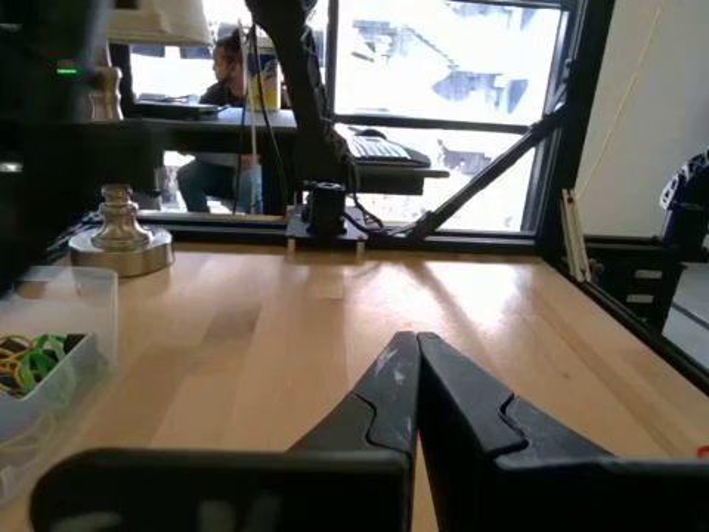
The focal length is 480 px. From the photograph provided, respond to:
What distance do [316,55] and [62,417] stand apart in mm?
499

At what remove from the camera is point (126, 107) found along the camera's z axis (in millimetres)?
1004

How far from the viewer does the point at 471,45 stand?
2697 mm

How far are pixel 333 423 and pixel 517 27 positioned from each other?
10.231 ft

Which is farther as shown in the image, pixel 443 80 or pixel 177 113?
pixel 443 80

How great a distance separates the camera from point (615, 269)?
0.777m

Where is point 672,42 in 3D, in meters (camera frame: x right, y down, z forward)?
(1.635, -1.149, 2.432)

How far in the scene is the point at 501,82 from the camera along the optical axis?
278.9cm

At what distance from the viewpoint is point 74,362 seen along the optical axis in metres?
0.355

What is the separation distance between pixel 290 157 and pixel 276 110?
0.298m

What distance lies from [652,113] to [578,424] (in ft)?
9.002

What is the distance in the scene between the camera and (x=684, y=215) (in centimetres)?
73.7

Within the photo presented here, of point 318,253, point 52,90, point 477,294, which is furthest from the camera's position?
point 318,253

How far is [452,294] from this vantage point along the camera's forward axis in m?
0.610

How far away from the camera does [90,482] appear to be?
36mm

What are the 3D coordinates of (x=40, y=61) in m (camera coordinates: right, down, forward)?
(-0.173, -0.112, 0.263)

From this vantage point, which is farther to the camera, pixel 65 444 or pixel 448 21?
pixel 448 21

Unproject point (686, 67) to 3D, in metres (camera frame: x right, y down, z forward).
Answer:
(1.734, -1.038, 2.473)

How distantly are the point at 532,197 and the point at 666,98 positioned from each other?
7.666ft

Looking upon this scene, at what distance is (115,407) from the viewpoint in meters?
0.364

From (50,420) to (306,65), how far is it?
45.9 cm

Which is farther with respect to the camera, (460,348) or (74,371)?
(460,348)

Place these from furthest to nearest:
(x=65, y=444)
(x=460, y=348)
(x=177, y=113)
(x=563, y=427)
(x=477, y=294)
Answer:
1. (x=177, y=113)
2. (x=477, y=294)
3. (x=460, y=348)
4. (x=65, y=444)
5. (x=563, y=427)
